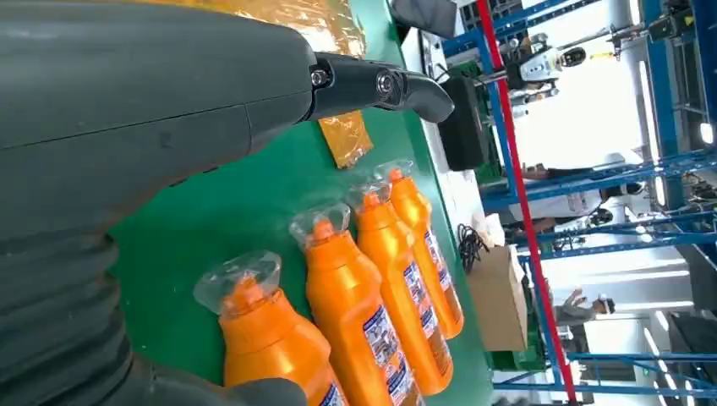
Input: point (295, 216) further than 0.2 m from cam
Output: Yes
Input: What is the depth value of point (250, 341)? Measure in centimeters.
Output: I'd say 25 cm.
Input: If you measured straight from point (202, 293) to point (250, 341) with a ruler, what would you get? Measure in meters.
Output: approx 0.05 m
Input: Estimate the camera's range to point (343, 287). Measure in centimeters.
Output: I'd estimate 35 cm.
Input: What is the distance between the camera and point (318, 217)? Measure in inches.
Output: Depth: 14 in.
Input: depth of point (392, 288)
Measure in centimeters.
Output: It's about 45 cm away.
